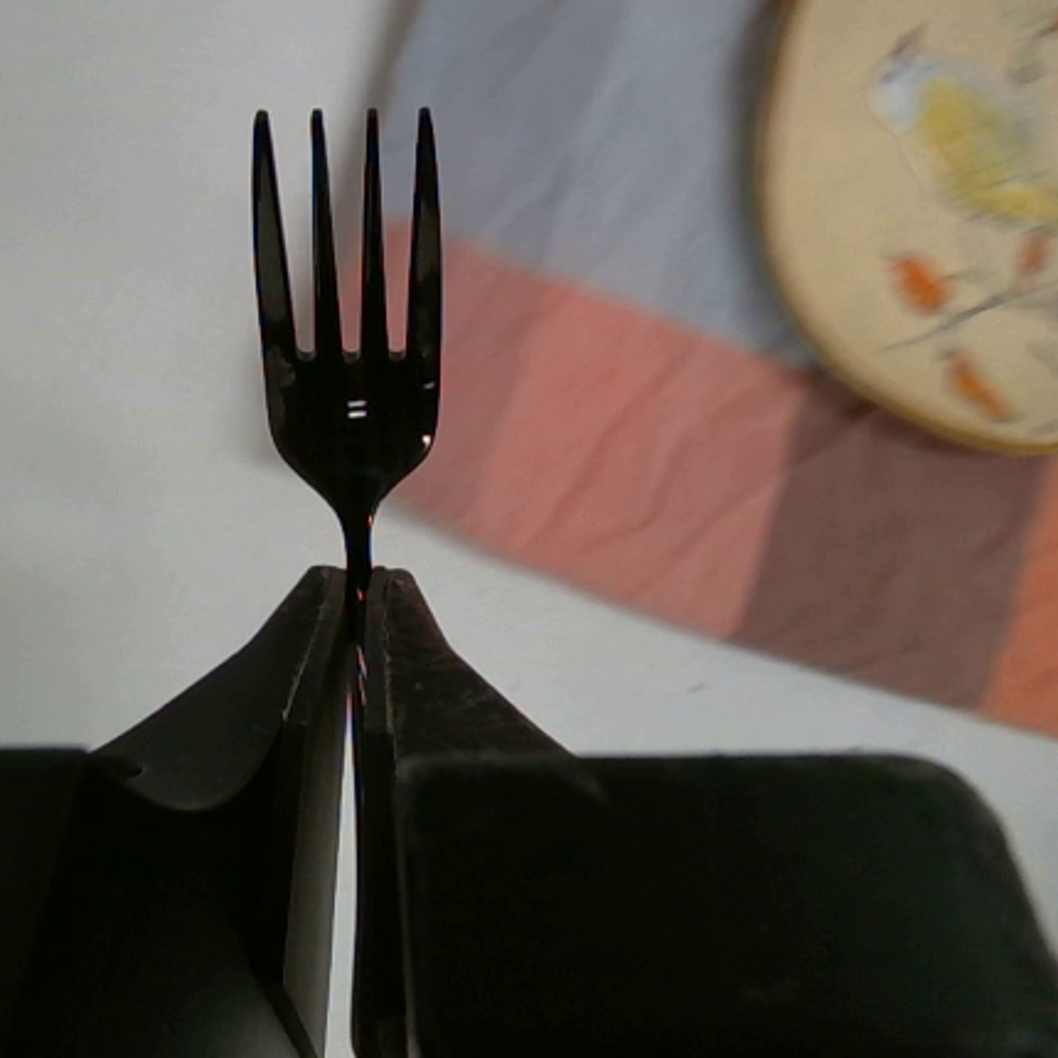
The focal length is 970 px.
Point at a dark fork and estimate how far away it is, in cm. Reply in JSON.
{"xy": [350, 417], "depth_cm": 13.2}
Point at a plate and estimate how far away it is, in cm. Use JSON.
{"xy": [968, 124], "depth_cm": 30.5}
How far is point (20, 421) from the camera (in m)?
0.269
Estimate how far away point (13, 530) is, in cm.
27.3
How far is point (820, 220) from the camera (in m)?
0.297
